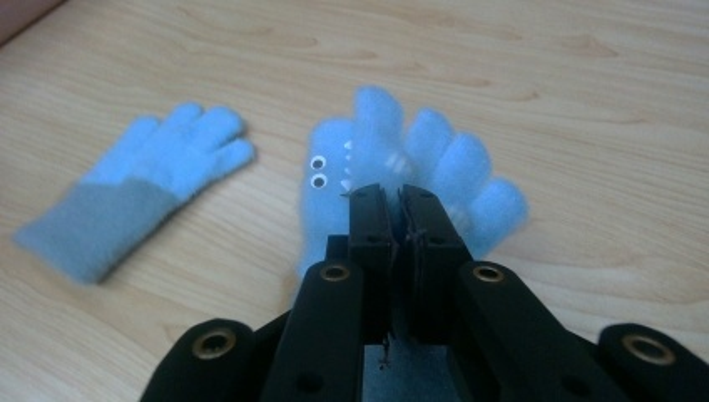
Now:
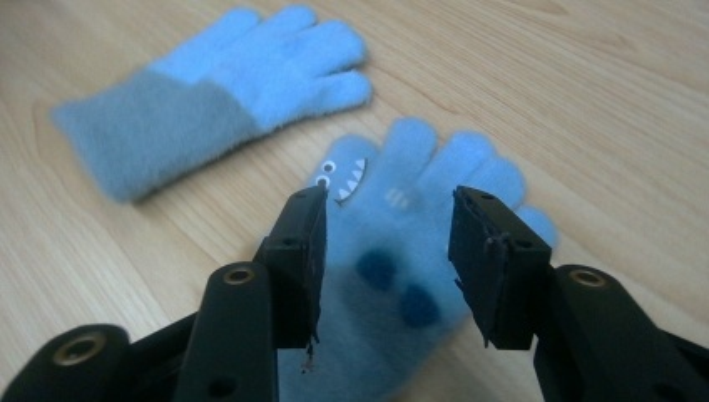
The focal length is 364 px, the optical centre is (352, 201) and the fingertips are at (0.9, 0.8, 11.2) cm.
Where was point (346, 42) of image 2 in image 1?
[227, 120]
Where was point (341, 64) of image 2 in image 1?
[227, 137]
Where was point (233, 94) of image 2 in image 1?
[153, 181]
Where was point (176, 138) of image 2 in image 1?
[118, 224]
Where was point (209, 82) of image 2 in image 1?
[132, 178]
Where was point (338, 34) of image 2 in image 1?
[220, 116]
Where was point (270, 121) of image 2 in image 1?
[186, 192]
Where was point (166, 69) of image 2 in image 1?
[95, 179]
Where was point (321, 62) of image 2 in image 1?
[212, 140]
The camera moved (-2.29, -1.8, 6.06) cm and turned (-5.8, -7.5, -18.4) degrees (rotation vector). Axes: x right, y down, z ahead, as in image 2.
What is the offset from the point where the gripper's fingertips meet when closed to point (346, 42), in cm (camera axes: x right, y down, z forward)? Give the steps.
In image 1: (227, 120)
Lens distortion: small
Corrected for the turn = (227, 120) rotated by (5.8, 7.5, 18.4) degrees = (312, 56)
Disparity in x = 312 − 346 = -34 px
Pixels from centre = 312 − 352 = -40 px
Depth = (focal length × move right − pixels from centre × move ahead) / disparity = (364 × (-2.29) − (-40) × 6.06) / (-34) = (-833.56 − (-242.4)) / (-34) = -591.16 / (-34) = 17.4 cm
Right of the camera = (x − centre x) × depth / focal length = (346 − 352) × 17.4 / 364 = -0.3 cm
Down from the camera = (y − centre y) × depth / focal length = (42 − 201) × 17.4 / 364 = -7.6 cm
From the fingertips = (right, down, depth) − fingertips = (-0.3, -7.6, 17.4) − (0.9, 0.8, 11.2) = (-1.2, -8.4, 6.2) cm
Would closing now pinch that exact spot? no
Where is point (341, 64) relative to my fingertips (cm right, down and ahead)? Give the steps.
In image 1: (227, 137)
Lens distortion: small
Corrected for the turn = (227, 137) rotated by (5.8, 7.5, 18.4) degrees = (307, 73)
Disparity in x = 307 − 341 = -34 px
Pixels from centre = 307 − 352 = -45 px
Depth = (focal length × move right − pixels from centre × move ahead) / disparity = (364 × (-2.29) − (-45) × 6.06) / (-34) = (-833.56 − (-272.7)) / (-34) = -560.86 / (-34) = 16.5 cm
Right of the camera = (x − centre x) × depth / focal length = (341 − 352) × 16.5 / 364 = -0.5 cm
Down from the camera = (y − centre y) × depth / focal length = (64 − 201) × 16.5 / 364 = -6.2 cm
From the fingertips = (right, down, depth) − fingertips = (-0.5, -6.2, 16.5) − (0.9, 0.8, 11.2) = (-1.4, -7.0, 5.3) cm
Would closing now pinch that exact spot? no
